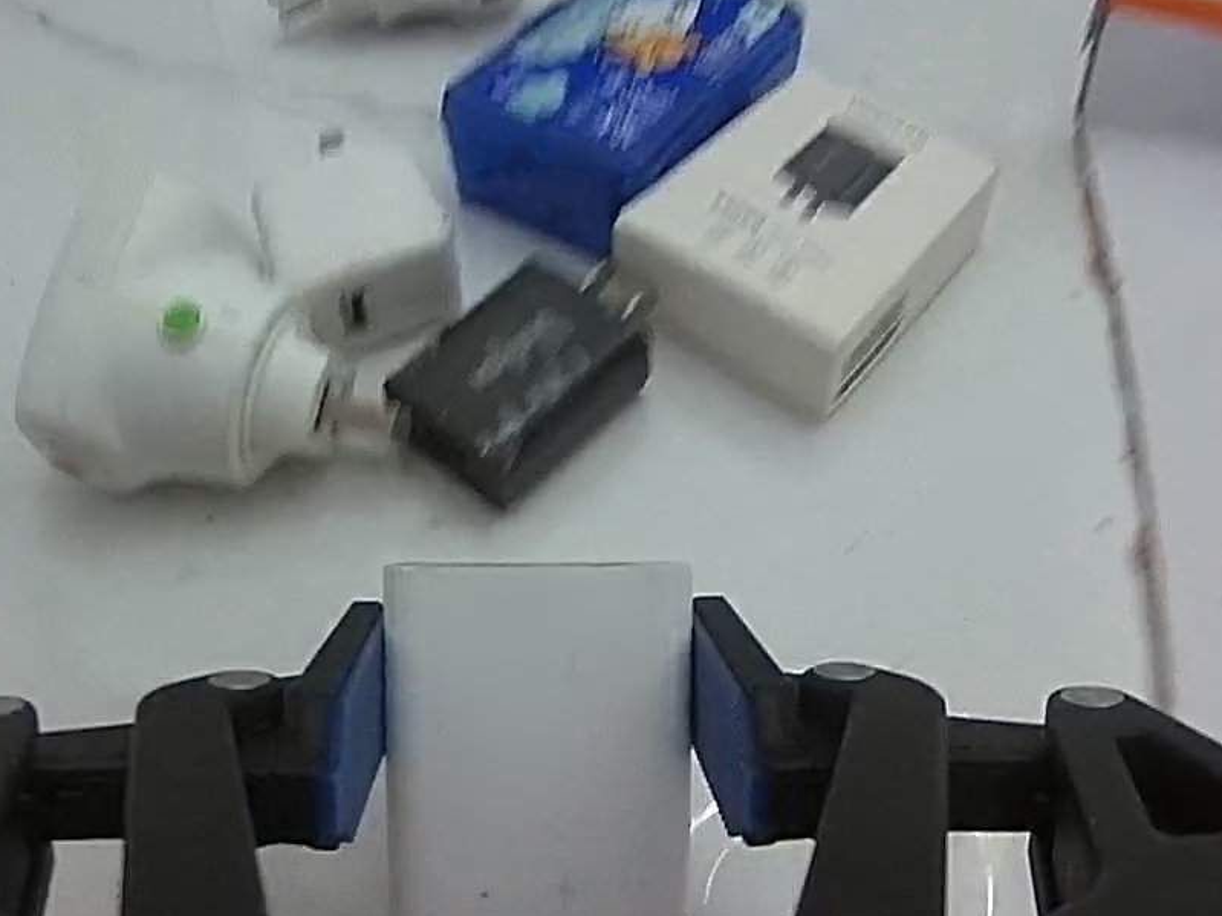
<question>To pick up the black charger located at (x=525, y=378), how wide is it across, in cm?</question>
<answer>Roughly 3.7 centimetres</answer>
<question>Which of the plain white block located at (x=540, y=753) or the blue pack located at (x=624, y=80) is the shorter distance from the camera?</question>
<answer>The plain white block</answer>
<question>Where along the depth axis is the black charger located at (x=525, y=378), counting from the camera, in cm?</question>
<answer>Roughly 22.8 centimetres</answer>
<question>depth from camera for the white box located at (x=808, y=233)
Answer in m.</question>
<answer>Roughly 0.240 metres</answer>
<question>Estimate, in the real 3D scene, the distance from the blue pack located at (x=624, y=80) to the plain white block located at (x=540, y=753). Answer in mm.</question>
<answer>Roughly 186 millimetres</answer>
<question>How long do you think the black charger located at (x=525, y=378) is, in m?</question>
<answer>Roughly 0.051 metres</answer>
